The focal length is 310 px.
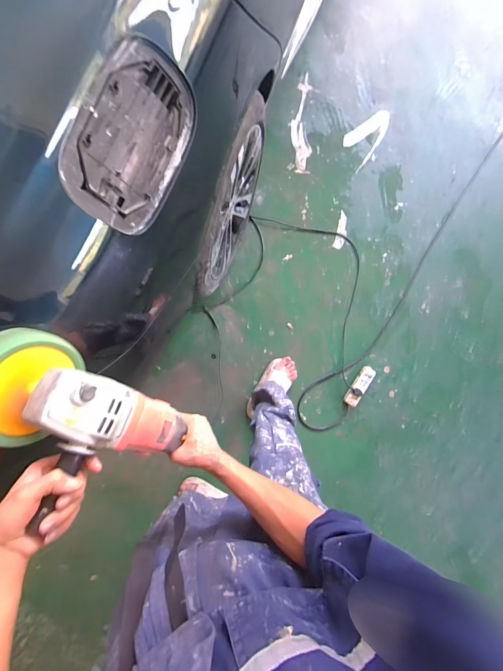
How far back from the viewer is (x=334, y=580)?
0.28 meters

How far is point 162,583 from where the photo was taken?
1.416ft

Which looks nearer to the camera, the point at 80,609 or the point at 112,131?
the point at 112,131

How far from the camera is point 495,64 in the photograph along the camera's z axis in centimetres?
132.1

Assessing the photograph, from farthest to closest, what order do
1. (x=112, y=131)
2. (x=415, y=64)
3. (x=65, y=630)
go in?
(x=415, y=64)
(x=65, y=630)
(x=112, y=131)

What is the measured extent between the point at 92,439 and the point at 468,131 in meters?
1.81

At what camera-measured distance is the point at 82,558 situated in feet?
4.09

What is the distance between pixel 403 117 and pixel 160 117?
1326mm

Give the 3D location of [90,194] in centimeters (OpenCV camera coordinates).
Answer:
(-22.5, -19.8, 43.7)

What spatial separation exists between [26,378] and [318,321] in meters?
1.07

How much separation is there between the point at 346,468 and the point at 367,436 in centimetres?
15.3

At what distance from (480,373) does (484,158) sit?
922 millimetres

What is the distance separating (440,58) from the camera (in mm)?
1388

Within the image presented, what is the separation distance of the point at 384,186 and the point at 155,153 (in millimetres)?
1174

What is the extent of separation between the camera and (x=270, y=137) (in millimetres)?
1354

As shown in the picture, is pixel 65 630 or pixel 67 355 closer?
pixel 67 355

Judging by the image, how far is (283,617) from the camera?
0.26 metres

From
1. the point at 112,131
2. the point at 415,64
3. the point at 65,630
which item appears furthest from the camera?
the point at 415,64

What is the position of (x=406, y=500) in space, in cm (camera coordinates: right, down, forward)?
(62.8, 66.6, 125.9)

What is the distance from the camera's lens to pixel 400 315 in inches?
51.84

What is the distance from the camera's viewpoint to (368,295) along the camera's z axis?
132.0 centimetres

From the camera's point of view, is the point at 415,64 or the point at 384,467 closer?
the point at 384,467

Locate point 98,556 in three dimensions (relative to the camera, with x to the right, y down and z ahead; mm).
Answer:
(-607, 880, 1241)
